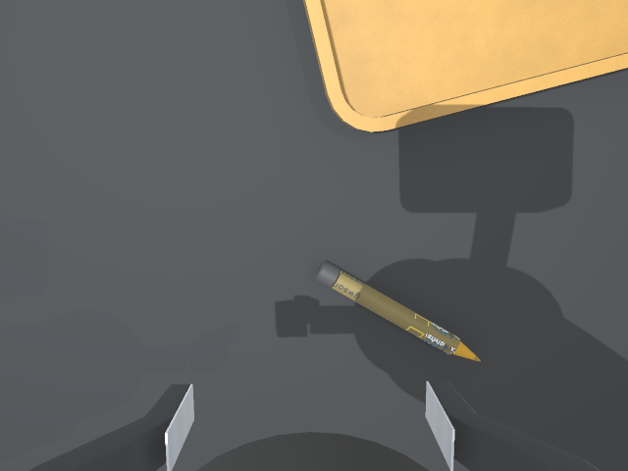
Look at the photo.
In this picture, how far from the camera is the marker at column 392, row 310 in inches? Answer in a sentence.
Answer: The distance between the lens and the marker at column 392, row 310 is 12 inches.
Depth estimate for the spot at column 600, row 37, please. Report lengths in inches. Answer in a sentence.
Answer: The range from the camera to the spot at column 600, row 37 is 11 inches.
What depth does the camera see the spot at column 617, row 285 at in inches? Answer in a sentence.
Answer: Relative to the camera, the spot at column 617, row 285 sits at a depth of 12 inches.
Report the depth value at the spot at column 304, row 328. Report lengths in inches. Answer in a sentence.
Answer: Along the camera's viewing axis, the spot at column 304, row 328 is 12 inches out.
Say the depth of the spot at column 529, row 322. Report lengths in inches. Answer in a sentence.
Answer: The spot at column 529, row 322 appears at a camera distance of 13 inches.
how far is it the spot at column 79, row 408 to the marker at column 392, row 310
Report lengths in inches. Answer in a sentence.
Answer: The distance from the spot at column 79, row 408 to the marker at column 392, row 310 is 8 inches.
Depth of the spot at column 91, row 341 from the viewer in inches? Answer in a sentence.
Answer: The distance from the camera to the spot at column 91, row 341 is 12 inches.
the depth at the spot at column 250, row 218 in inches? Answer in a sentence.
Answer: The range from the camera to the spot at column 250, row 218 is 12 inches.
